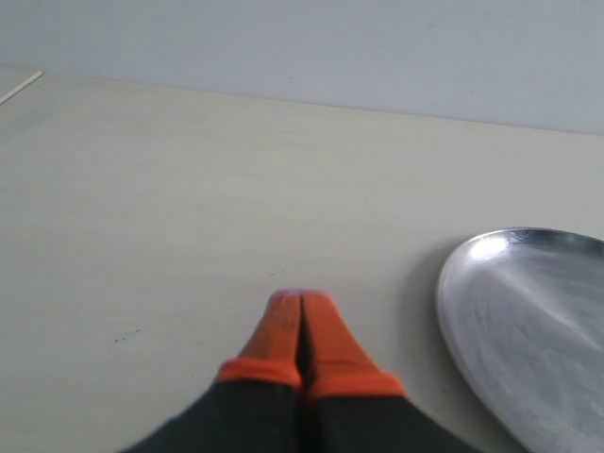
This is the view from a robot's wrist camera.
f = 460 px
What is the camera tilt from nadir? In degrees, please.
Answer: Roughly 52°
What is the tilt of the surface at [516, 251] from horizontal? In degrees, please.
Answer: Roughly 20°
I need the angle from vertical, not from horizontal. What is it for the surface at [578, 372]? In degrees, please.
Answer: Roughly 89°
